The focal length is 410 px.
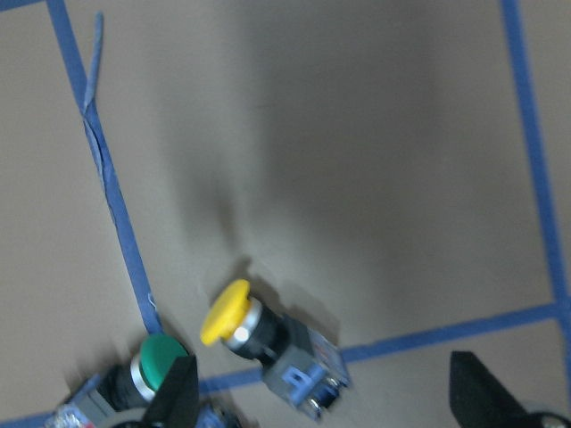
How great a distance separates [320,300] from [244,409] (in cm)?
8.5

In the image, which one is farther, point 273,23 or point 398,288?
point 398,288

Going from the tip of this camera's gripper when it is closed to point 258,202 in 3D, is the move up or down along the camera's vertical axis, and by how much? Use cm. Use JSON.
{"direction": "up", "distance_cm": 6.5}

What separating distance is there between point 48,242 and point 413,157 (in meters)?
0.22

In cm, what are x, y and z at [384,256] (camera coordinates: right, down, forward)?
(5.7, 2.4, 24.4)

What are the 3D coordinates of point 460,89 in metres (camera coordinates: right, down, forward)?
(0.096, -0.070, 0.230)

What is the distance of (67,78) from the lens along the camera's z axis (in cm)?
23.0

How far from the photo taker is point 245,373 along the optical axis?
254 mm

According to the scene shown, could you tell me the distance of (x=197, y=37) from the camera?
0.743 feet

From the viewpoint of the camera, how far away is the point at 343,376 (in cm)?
22.7

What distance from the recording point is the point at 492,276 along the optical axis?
9.64 inches

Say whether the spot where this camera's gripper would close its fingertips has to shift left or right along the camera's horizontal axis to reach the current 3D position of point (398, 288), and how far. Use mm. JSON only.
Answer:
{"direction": "right", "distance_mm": 53}

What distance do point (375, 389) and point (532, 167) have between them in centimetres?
16.1

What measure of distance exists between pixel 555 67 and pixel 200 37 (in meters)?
0.20

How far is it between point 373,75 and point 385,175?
0.06 m

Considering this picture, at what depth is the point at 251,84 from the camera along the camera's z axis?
230 millimetres

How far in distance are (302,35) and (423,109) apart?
7.8 cm

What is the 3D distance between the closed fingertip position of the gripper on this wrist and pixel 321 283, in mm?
88

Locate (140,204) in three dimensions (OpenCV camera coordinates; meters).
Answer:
(-0.086, -0.006, 0.240)

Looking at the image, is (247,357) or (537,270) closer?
(247,357)

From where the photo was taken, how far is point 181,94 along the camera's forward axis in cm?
23.1

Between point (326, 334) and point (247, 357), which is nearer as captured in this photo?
point (247, 357)

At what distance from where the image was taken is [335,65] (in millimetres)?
229

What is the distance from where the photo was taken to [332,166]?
9.31 inches

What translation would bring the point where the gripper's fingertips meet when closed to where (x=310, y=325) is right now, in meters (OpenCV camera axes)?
(0.001, 0.009, 0.089)
